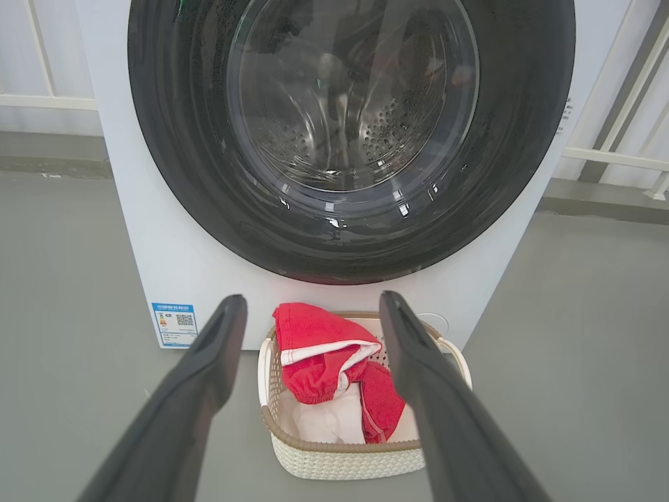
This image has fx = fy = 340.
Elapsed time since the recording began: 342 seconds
Does the point at [88, 237] appear deeper in the image than the point at [399, 198]?
Answer:
Yes.
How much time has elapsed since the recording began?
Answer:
342 seconds
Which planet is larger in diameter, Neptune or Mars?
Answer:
Neptune
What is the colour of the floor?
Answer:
The floor is grey.
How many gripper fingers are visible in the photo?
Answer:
Two gripper fingers
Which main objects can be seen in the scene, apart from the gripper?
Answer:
Washing machine, basket, clothes, railings
Need depth of the basket at [359, 461] from the camera. Roughly is fine.
Answer:
0.43 meters.
